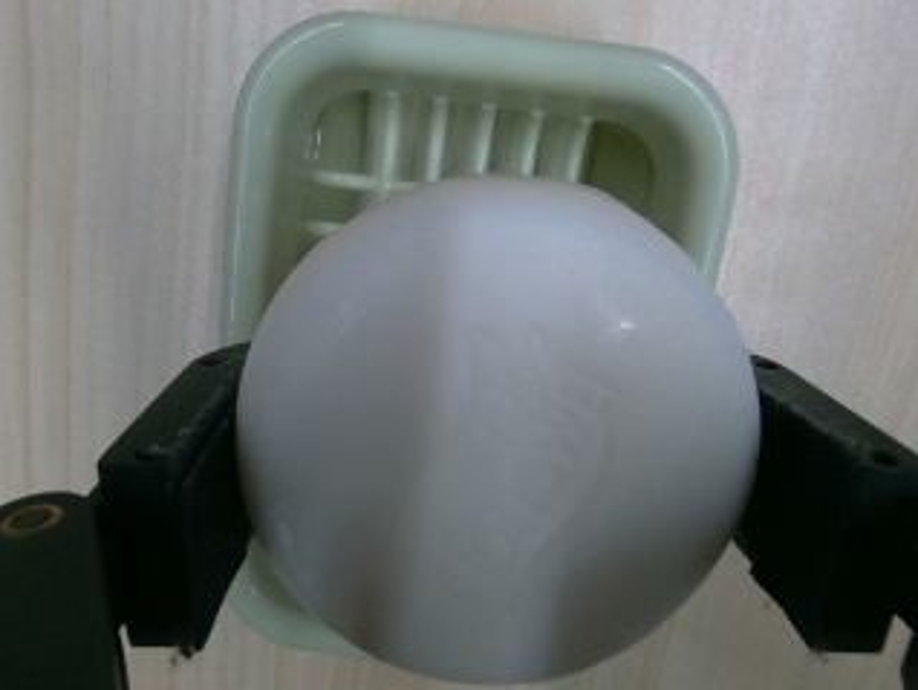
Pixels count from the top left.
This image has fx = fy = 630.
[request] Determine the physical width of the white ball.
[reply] 6.2 cm.
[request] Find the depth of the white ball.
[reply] 6.9 cm.
